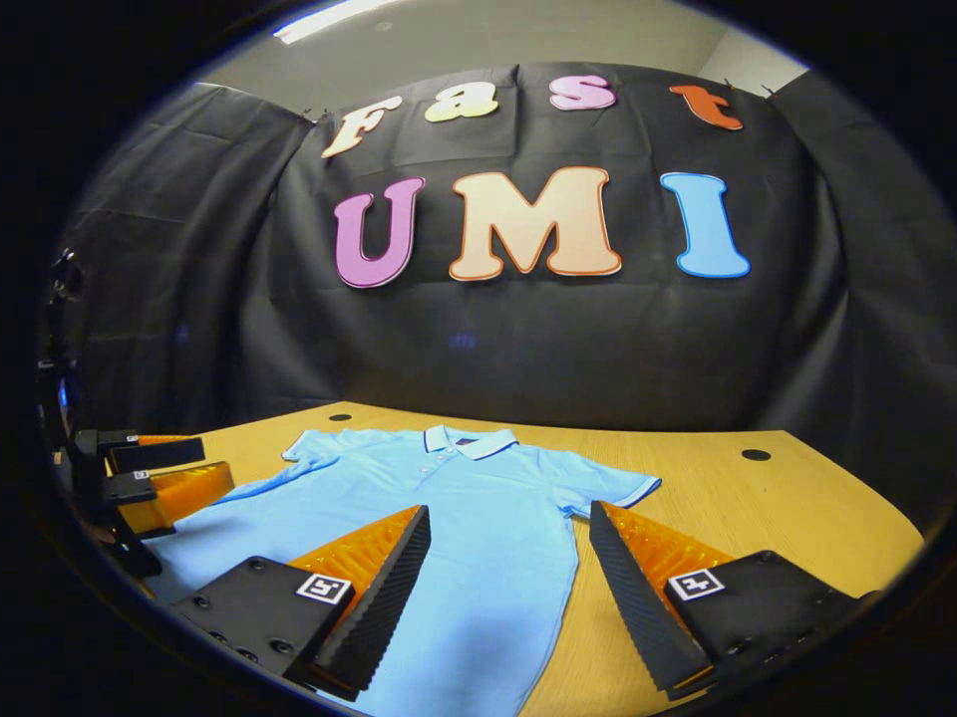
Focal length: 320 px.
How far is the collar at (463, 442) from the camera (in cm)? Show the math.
Real size ≈ 15.2 cm
Edges: (424, 440), (509, 445)
Size in the image = √((509 − 424)² + (445 − 440)²) = 85 px
Distance from the camera = focal length × real size / size in the image = 320 × 15.2 / 85 = 57.2 cm
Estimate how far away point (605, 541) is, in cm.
11.6
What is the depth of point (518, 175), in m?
0.621
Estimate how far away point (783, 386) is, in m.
0.539
